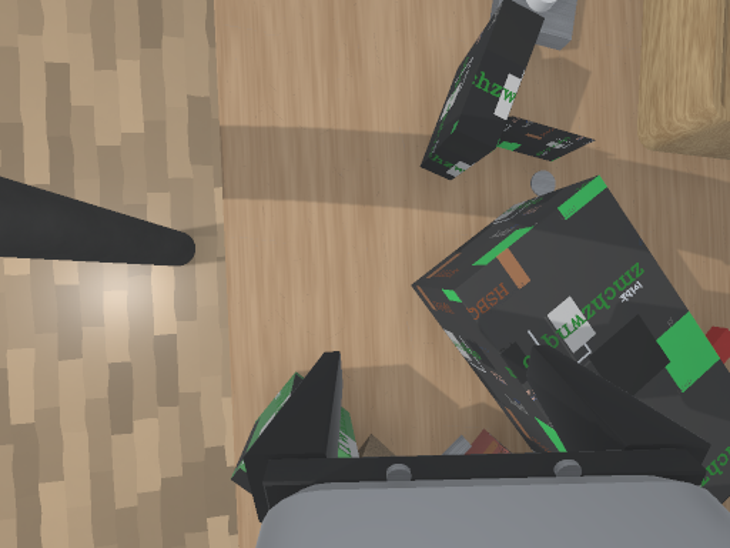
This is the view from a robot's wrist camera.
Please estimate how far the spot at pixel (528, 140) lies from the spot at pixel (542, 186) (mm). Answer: 47 mm
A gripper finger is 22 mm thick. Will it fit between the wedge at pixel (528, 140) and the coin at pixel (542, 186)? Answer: No
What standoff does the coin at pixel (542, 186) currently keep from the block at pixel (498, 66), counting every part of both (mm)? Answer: 68 mm
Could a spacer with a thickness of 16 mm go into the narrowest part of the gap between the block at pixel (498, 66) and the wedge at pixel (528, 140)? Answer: No
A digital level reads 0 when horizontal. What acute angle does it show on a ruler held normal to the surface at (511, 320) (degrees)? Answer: 90 deg
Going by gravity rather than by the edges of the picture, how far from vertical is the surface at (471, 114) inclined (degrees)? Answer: 89 deg
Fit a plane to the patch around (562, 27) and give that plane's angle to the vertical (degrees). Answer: 89 deg
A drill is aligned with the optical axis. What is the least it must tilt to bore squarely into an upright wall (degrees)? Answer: 82 deg
